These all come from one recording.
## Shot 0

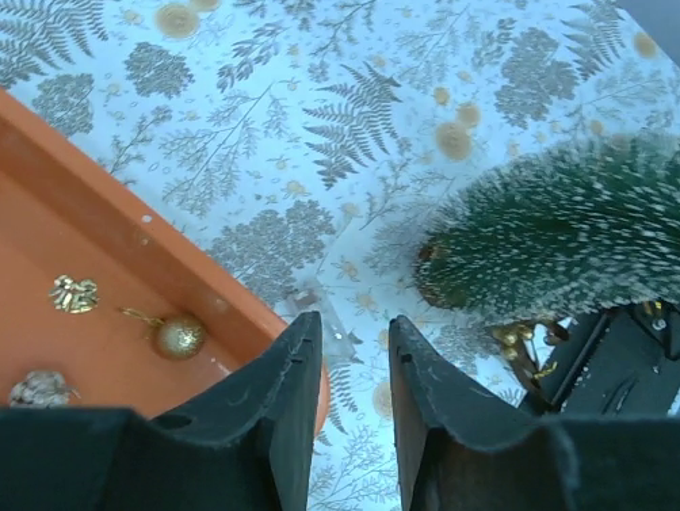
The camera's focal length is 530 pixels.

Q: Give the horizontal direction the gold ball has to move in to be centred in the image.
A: Right.
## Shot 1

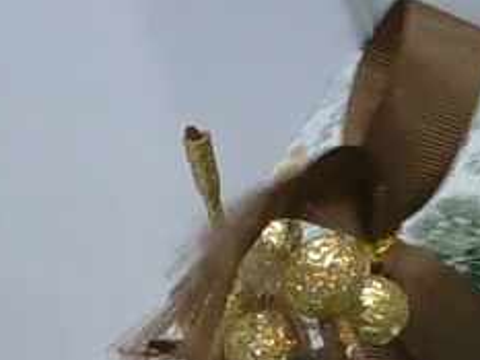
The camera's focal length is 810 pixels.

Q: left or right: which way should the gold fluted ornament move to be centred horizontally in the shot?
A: Left.
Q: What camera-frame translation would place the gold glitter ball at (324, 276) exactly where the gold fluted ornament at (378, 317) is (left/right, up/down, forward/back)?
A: 0.9cm right, 0.7cm down, 0.8cm forward.
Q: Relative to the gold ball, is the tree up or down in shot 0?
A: Up.
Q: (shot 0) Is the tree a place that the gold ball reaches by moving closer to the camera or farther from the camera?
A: Closer.
